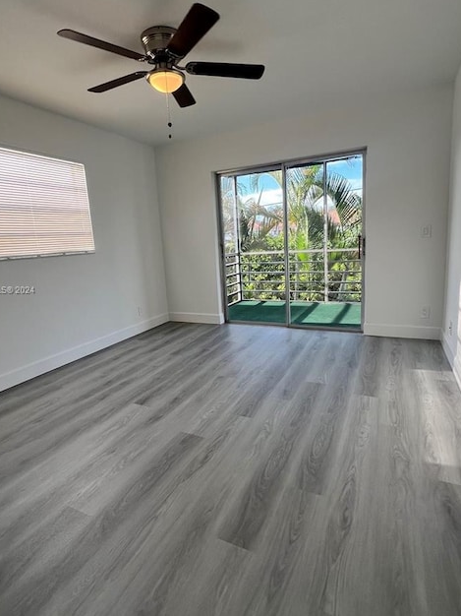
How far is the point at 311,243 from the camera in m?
4.91

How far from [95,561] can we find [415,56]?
3.78 meters

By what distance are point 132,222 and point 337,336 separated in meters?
2.96

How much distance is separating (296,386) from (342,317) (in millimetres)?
2346

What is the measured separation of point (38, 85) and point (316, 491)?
138 inches

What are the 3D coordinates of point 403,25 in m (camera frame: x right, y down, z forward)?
(1.14, -1.87, 2.07)

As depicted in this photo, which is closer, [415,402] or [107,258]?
[415,402]

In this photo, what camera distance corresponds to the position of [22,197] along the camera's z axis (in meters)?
2.95

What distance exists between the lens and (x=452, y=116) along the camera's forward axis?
307 centimetres

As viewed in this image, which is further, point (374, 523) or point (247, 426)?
point (247, 426)

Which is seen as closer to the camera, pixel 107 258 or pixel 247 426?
pixel 247 426

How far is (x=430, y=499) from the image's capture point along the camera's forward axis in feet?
5.07

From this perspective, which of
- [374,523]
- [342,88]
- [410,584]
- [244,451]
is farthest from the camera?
[342,88]

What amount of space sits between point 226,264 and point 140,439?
3233 mm

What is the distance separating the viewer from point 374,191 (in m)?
3.51

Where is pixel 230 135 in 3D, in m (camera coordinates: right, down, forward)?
(-0.01, -2.22, 4.03)

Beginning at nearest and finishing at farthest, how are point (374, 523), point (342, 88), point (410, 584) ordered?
point (410, 584) < point (374, 523) < point (342, 88)

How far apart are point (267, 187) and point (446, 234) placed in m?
2.39

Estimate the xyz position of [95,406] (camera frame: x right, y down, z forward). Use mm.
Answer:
(-1052, 758, 2529)

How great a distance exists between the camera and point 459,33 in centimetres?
221

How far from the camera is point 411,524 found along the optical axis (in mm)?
1418

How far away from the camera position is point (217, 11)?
1849mm

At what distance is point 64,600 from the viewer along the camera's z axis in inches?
46.6
